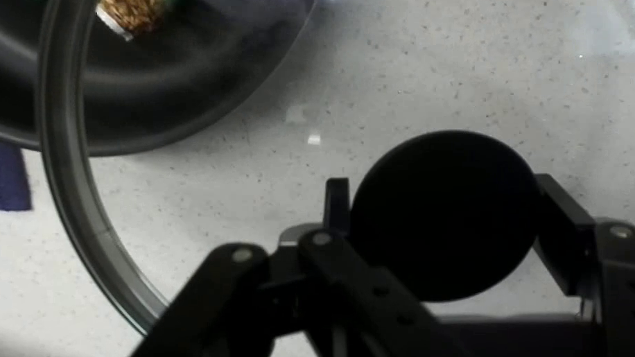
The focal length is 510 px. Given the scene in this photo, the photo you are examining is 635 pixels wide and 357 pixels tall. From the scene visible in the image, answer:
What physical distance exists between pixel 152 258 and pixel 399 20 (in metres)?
0.246

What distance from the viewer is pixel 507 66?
0.286 meters

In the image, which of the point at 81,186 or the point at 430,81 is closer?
the point at 81,186

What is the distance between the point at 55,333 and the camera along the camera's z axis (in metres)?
0.431

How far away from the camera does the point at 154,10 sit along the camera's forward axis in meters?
0.270

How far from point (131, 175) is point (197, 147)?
53mm

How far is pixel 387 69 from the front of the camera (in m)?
0.296

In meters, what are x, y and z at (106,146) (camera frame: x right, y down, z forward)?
(-0.111, -0.017, 0.274)

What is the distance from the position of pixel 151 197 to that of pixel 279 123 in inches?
4.30

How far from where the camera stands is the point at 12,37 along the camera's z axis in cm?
30.2

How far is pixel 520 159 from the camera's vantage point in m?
0.143

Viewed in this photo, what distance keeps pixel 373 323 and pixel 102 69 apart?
27.4 centimetres

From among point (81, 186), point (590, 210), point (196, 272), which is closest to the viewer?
point (196, 272)

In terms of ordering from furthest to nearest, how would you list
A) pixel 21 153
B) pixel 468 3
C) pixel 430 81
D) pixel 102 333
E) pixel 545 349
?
1. pixel 102 333
2. pixel 21 153
3. pixel 430 81
4. pixel 468 3
5. pixel 545 349

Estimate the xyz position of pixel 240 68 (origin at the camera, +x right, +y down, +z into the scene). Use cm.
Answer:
(-4.2, -6.1, 27.8)

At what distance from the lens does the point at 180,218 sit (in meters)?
0.364

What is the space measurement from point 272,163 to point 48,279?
0.208 m

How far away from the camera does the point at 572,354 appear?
8.5 centimetres

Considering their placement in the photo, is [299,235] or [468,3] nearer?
[299,235]

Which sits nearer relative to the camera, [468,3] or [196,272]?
[196,272]

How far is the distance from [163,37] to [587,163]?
10.61 inches

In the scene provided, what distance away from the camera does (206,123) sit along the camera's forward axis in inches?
10.28

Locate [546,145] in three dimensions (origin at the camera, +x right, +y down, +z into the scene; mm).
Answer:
(142, -21, 306)
